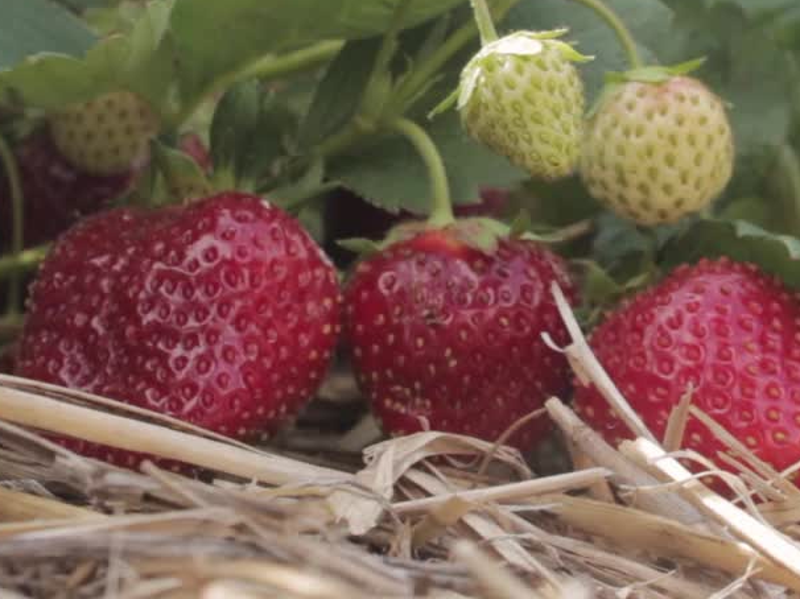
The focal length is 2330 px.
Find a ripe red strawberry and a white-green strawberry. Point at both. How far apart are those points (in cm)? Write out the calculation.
Ripe red strawberry: pixel (185, 314), depth: about 28.3 cm
White-green strawberry: pixel (658, 148), depth: about 28.8 cm
Offset in the image plane: about 6.1 cm
Depth offset = 28.8 - 28.3 = 0.5 cm
Straight-line distance = sqrt(offset in the image plane^2 + depth offset^2) = sqrt(6.1^2 + 0.5^2) = 6.1 cm
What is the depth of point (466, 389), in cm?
29.1
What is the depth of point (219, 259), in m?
0.283
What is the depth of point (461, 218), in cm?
30.2
